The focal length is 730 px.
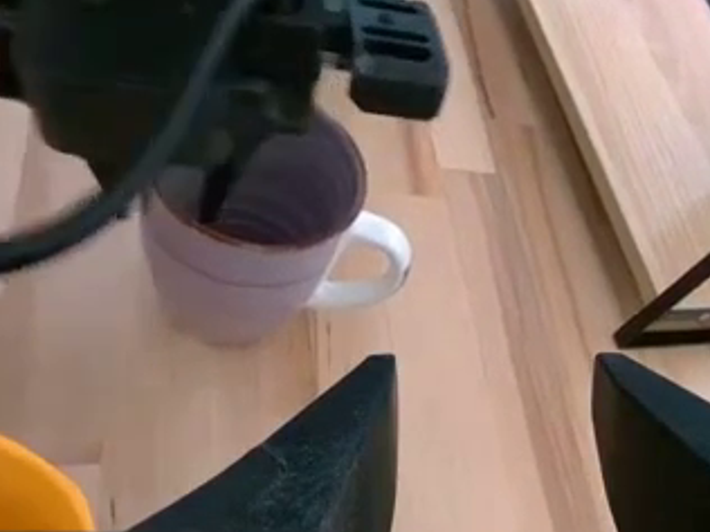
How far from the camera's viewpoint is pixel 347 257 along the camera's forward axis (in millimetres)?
401

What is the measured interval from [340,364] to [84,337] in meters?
0.118

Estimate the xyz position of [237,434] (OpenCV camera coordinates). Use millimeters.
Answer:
(-51, 75, 334)

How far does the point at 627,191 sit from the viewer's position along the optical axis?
43.2 cm

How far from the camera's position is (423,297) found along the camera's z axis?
0.403m

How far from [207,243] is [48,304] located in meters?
0.113

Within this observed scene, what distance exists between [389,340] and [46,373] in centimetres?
16.0

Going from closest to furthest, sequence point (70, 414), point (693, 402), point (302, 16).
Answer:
point (693, 402), point (302, 16), point (70, 414)

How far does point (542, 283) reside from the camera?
17.01 inches

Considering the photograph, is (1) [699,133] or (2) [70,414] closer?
(2) [70,414]

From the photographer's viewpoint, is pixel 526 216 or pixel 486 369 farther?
pixel 526 216

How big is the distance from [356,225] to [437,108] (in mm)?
71

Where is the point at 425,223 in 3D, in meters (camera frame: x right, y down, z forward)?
(0.043, -0.025, 0.432)

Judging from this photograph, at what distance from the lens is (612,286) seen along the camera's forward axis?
0.447m

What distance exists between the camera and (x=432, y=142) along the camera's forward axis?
47.4 cm

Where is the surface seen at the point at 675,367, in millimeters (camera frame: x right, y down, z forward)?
(196, 62, 425)

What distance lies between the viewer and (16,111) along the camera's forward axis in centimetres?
39.7

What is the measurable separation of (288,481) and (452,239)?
372mm

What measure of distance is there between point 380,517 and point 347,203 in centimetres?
21.4

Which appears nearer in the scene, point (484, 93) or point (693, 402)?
point (693, 402)

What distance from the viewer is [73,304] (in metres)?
0.347

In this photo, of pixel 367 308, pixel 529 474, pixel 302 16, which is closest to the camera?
pixel 302 16

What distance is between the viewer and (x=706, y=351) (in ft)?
1.440
